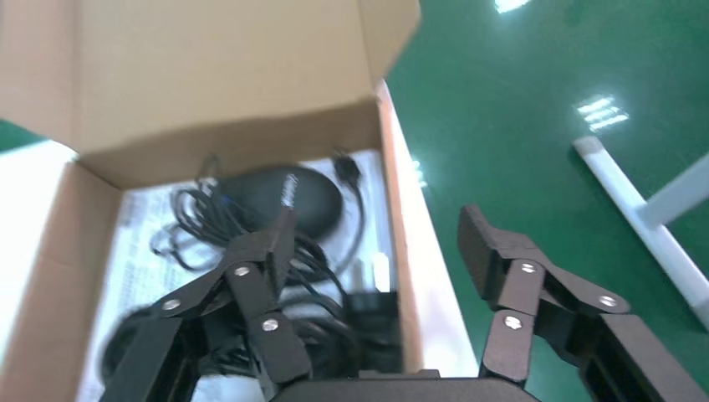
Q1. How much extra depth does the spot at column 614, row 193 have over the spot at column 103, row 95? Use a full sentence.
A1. The range offset of the spot at column 614, row 193 beyond the spot at column 103, row 95 is 0.572 m.

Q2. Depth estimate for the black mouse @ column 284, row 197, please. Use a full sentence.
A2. The black mouse @ column 284, row 197 sits 0.245 m from the camera.

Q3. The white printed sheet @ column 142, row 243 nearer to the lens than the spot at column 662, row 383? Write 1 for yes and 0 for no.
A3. 0

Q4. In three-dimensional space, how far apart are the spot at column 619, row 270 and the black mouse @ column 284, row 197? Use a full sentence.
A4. The actual distance between the spot at column 619, row 270 and the black mouse @ column 284, row 197 is close to 0.854 m.

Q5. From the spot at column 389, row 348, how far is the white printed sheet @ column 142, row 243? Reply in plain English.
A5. Straight-line distance, the spot at column 389, row 348 to the white printed sheet @ column 142, row 243: 0.205 m.

